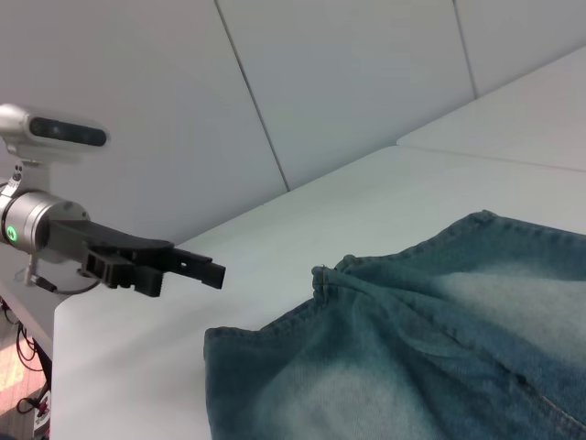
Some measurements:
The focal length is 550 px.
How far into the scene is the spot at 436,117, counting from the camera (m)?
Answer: 0.993 m
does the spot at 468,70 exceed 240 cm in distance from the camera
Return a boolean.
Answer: False
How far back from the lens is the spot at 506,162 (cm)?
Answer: 69.9 cm
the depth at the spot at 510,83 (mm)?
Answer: 1029 mm
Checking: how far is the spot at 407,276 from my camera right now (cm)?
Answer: 50.0 cm
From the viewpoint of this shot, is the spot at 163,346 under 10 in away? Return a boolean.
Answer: False
